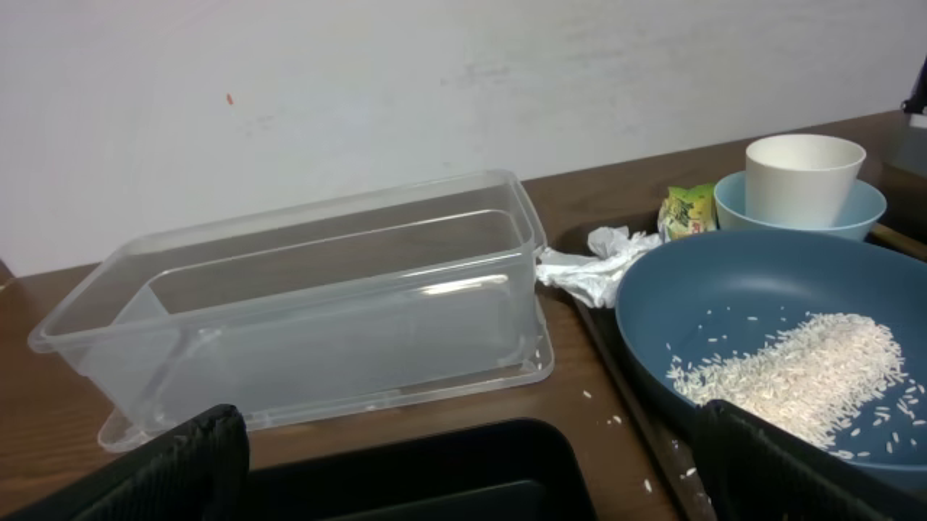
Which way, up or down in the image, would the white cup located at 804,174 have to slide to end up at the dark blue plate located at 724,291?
Down
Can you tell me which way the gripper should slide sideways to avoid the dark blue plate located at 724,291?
Left
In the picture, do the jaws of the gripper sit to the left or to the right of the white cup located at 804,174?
Left
